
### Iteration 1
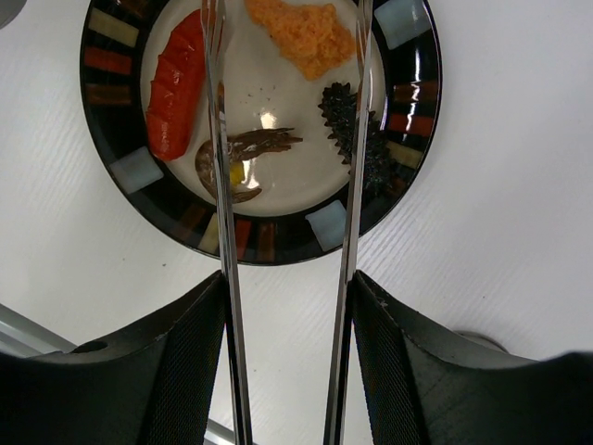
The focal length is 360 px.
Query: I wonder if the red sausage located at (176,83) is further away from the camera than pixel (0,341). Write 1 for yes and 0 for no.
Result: 0

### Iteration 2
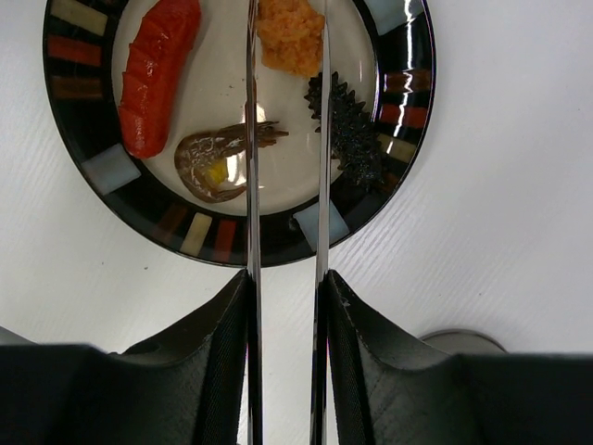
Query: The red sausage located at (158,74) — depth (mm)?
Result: 200 millimeters
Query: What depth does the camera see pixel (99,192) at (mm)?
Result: 223 millimeters

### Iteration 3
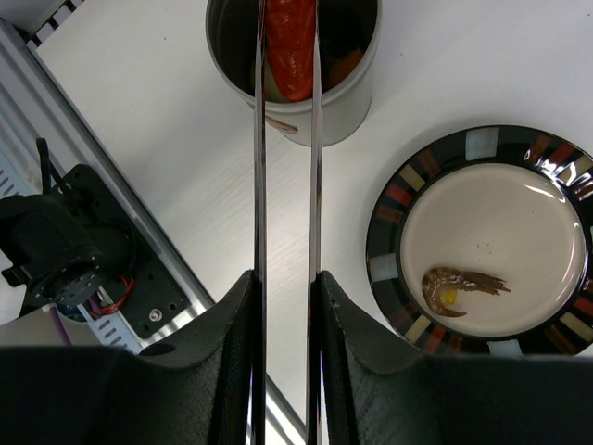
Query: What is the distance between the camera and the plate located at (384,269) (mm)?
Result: 337 millimeters
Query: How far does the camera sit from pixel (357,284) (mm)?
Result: 364 millimeters
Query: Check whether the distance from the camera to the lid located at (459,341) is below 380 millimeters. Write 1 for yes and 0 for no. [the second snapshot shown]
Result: 1
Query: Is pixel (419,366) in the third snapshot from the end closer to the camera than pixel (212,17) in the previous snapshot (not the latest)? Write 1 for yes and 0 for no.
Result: 1

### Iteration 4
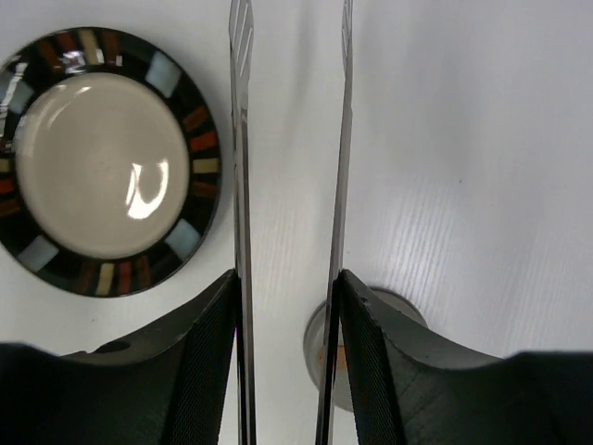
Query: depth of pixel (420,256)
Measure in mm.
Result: 306 millimeters
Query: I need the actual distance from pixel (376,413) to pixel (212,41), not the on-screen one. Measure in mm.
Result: 308 millimeters

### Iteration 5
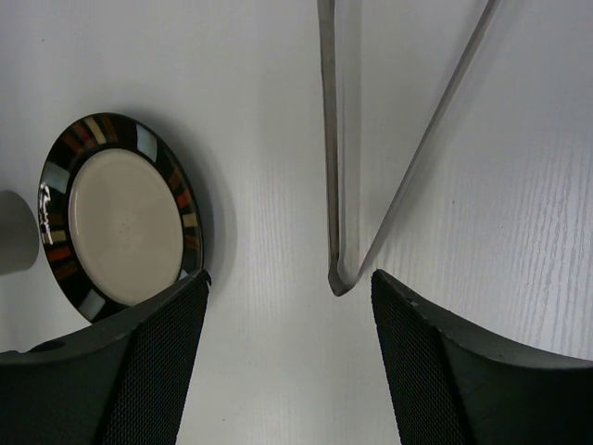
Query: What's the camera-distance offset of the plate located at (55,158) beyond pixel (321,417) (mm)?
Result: 54 millimeters
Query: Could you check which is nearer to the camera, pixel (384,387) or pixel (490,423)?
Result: pixel (490,423)
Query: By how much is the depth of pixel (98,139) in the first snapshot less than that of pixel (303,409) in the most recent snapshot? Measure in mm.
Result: 89 millimeters
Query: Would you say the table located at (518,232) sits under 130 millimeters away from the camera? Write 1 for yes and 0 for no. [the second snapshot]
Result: 0
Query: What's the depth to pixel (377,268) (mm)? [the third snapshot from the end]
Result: 336 millimeters
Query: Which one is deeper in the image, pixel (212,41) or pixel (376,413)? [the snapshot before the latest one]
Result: pixel (212,41)
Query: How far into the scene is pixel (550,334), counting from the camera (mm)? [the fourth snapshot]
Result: 302 millimeters
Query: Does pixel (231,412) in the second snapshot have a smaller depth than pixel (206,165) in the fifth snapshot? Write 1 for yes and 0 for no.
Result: 1
